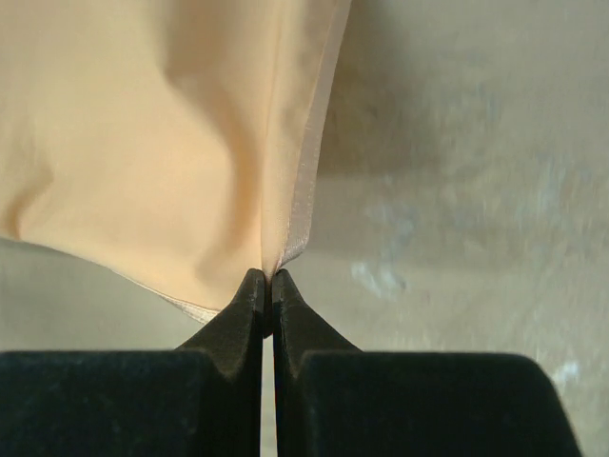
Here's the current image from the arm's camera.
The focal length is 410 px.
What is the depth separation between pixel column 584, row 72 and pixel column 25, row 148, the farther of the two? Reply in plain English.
Pixel column 25, row 148 is farther from the camera than pixel column 584, row 72 by 4.9 cm.
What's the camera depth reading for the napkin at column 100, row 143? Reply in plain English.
In this image, the depth of the napkin at column 100, row 143 is roughly 25.4 cm.
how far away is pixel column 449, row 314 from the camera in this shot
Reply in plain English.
The photo places pixel column 449, row 314 at a depth of 25.1 cm.
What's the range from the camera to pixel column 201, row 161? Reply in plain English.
Looking through the camera, pixel column 201, row 161 is about 23.4 cm away.
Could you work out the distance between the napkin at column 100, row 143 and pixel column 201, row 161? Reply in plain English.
Pixel column 201, row 161 lies at a distance from the napkin at column 100, row 143 of about 7.5 cm.
